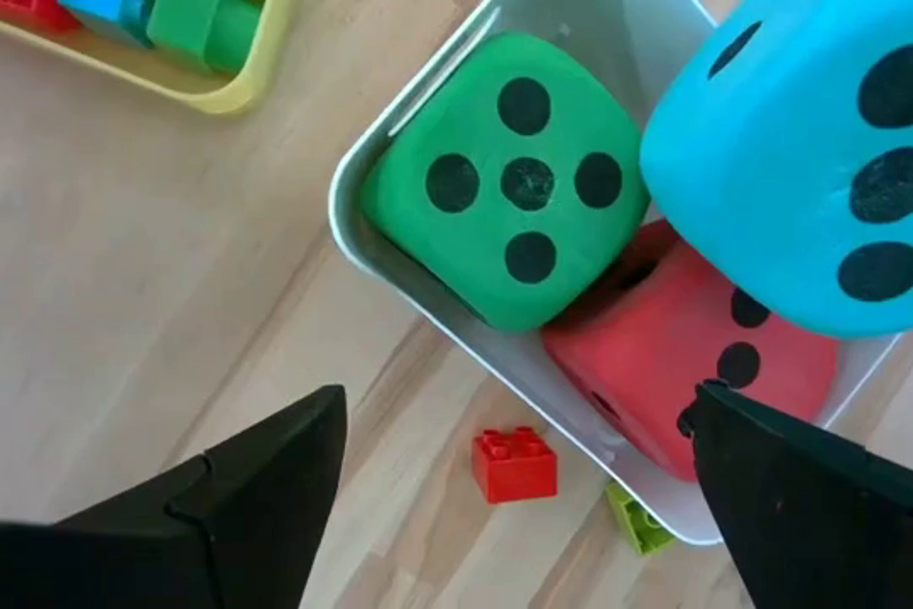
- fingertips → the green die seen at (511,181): 8.4 cm
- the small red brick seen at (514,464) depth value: 23.8 cm
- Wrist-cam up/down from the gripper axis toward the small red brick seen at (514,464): down
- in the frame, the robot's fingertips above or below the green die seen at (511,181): below
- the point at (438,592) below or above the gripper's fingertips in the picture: below
